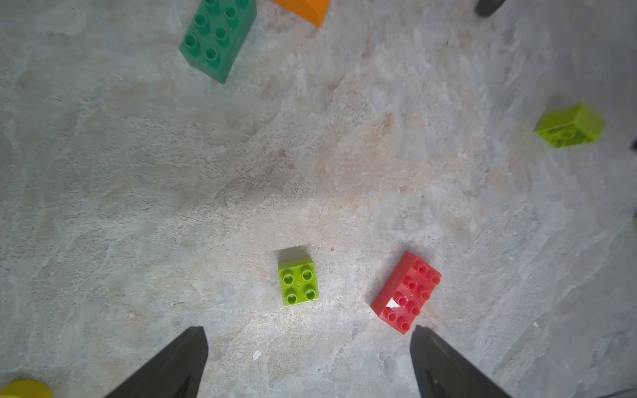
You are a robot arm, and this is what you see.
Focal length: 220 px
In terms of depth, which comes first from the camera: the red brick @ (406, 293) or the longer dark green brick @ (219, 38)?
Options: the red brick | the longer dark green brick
the longer dark green brick
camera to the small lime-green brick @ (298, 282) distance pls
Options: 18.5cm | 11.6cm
18.5cm
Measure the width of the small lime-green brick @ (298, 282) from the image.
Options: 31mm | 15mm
31mm
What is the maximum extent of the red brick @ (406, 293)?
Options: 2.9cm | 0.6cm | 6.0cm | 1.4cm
6.0cm
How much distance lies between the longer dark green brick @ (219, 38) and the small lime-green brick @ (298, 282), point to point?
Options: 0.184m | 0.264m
0.184m
